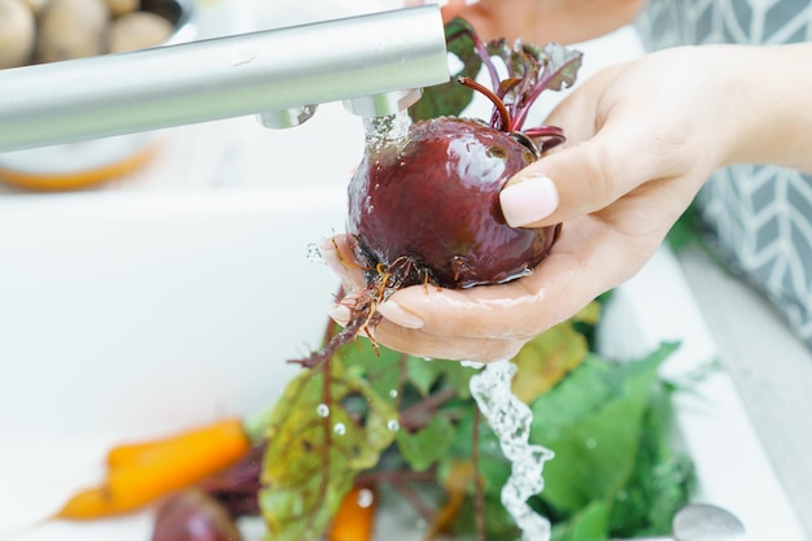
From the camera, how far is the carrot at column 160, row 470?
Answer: Approximately 0.857 m.
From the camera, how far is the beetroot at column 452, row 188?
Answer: Approximately 0.523 m.
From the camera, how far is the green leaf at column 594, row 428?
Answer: Approximately 0.726 m.
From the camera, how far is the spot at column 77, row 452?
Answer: Approximately 0.881 m.
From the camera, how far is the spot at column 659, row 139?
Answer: Approximately 0.552 m.
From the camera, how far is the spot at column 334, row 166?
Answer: Approximately 0.874 m.
